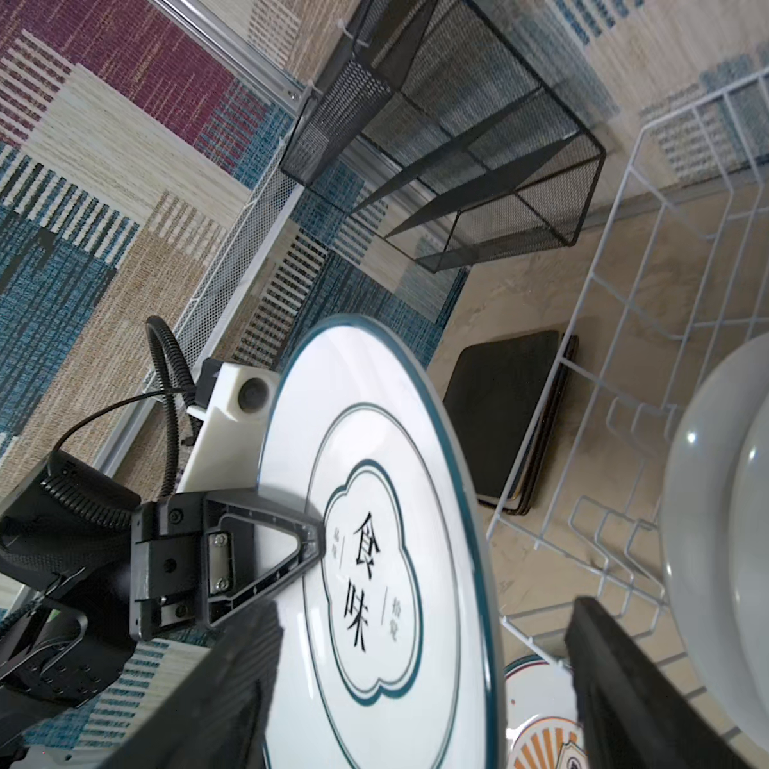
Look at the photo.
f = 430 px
Prompt: Euclidean distance, fingertips → the round white plate near x=390, y=687, in inches? Answer in JSON.
Response: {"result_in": 3.0}

